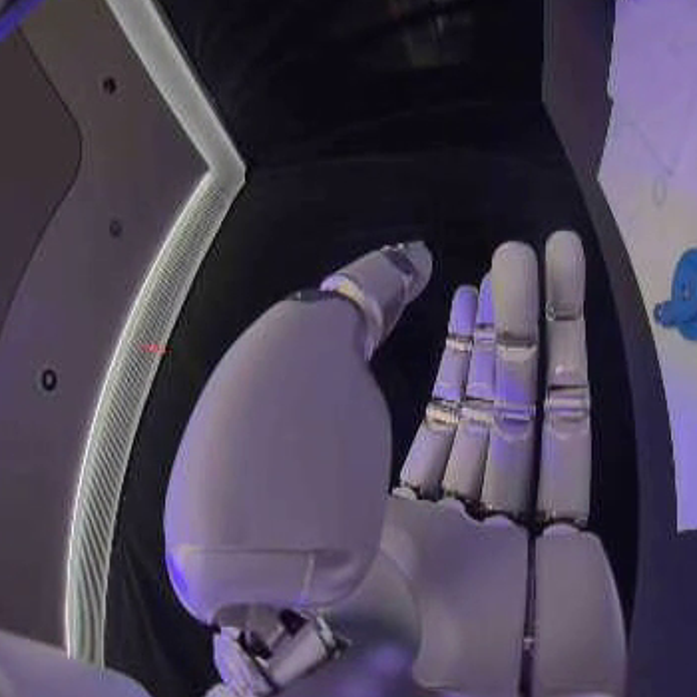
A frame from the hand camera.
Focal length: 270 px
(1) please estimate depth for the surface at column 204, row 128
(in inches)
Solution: Around 60.9in
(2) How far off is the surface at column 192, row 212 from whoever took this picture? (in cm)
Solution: Around 149.2cm
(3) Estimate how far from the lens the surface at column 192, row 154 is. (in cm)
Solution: Around 151.1cm
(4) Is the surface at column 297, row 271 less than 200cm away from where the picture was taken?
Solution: Yes
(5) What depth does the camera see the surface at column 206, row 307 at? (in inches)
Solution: Around 51.1in
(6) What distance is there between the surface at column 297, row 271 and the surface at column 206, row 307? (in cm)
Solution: Around 59.3cm
